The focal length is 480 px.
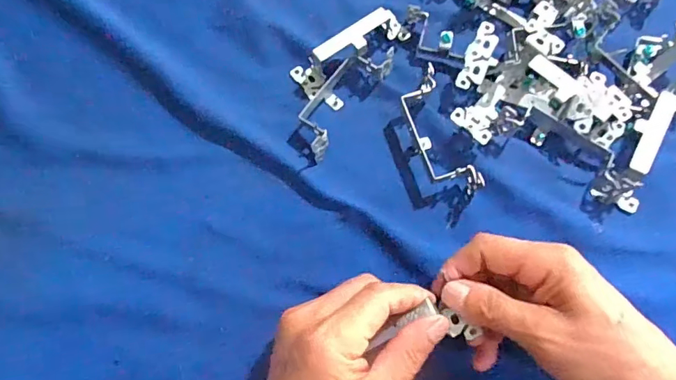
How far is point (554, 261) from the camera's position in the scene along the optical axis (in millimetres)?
271

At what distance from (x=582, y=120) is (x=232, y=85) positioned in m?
0.27

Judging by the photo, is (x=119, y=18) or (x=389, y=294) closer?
(x=389, y=294)

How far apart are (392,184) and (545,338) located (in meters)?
0.15

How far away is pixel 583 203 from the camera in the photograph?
36.3cm

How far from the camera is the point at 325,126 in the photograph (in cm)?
38.6

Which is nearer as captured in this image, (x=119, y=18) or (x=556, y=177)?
(x=556, y=177)

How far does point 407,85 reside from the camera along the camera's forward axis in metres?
0.39

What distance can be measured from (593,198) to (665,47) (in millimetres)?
142

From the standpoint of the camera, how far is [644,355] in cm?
25.0

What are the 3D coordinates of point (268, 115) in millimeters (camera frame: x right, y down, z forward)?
(-55, -60, 385)

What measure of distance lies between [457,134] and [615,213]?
13.0 centimetres

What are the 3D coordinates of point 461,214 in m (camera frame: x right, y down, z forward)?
(0.093, 0.018, 0.362)

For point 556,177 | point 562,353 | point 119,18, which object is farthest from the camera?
point 119,18

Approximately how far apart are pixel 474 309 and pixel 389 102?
0.18 meters

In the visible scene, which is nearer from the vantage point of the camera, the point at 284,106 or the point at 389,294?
the point at 389,294

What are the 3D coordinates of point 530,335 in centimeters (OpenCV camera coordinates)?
(10.6, 8.0, 26.8)

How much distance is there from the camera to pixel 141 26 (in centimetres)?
40.7

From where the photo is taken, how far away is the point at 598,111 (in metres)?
0.35

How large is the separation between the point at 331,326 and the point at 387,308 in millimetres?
34

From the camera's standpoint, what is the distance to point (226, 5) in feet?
1.38

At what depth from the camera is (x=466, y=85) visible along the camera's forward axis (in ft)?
1.21

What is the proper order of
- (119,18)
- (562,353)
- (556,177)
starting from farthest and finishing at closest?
1. (119,18)
2. (556,177)
3. (562,353)
